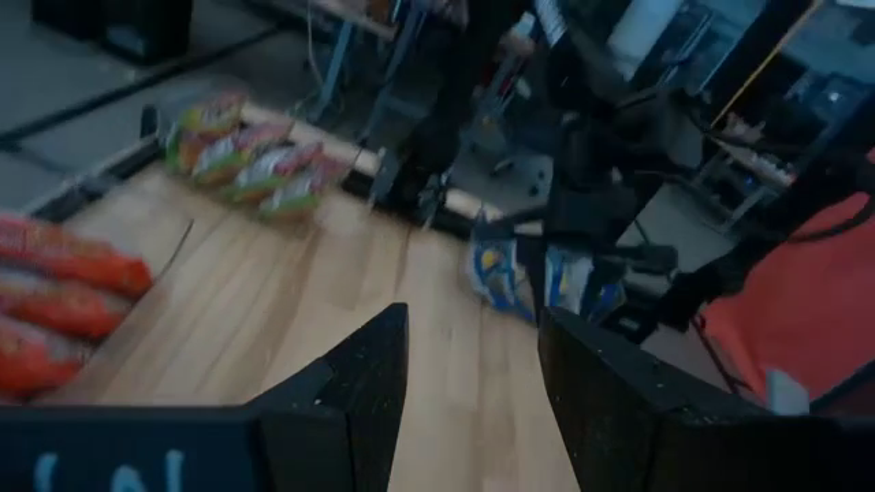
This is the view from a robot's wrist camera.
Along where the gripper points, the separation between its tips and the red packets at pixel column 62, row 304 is 7.9 inches.
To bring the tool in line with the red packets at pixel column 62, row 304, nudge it left.
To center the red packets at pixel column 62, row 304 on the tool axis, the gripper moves 11.7 inches left and 3.8 inches down.
